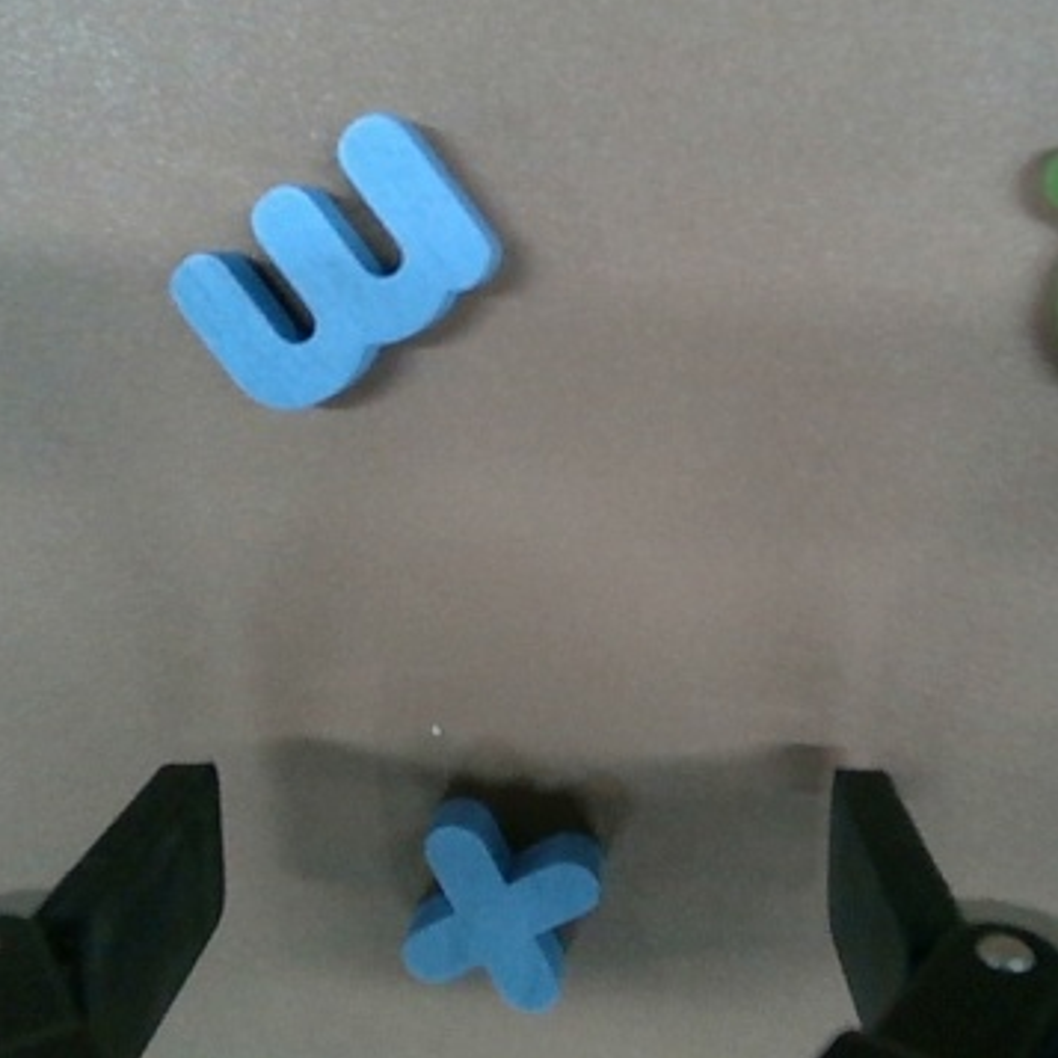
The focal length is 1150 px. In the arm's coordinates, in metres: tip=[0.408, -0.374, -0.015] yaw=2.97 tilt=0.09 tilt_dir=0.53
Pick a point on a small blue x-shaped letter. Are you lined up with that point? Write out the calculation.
Small blue x-shaped letter: pixel (499, 917)
Going straight down, the gripper lands at: (524, 844)
Offset right in the image ≈ -0.001 m
Offset up in the image ≈ -0.003 m
Image right, in the arm's axes = (cos(yaw), sin(yaw)) = (cos(2.97), sin(2.97)) = (-0.985, 0.171)
Image up, in the arm's axes = (-sin(yaw), cos(yaw)) = (-0.171, -0.985)
Move = offset right × image right + offset up × image up = -0.001 × (-0.985, 0.171) + (-0.003) × (-0.171, -0.985) = (0.001, 0.003) m
Target = tip + move = (0.408, -0.374) + (0.001, 0.003) = (0.409, -0.371) m
Length of the move = √(0.001² + 0.003²) = 0.003 m
Lined up (within 0.02 m)? 0.003 < 0.02, so yes
